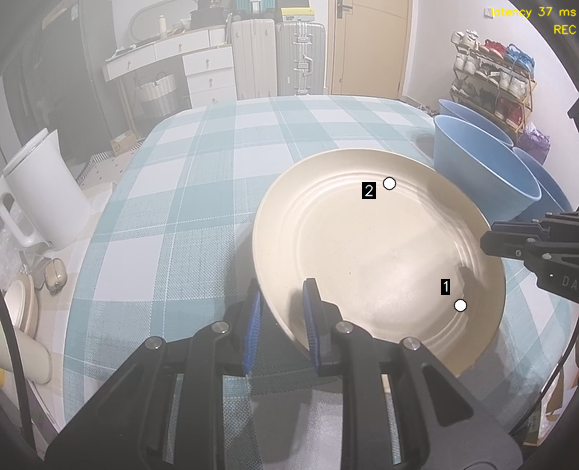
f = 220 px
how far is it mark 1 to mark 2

14.9cm.

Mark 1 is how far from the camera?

13.6cm.

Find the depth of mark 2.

22.2cm.

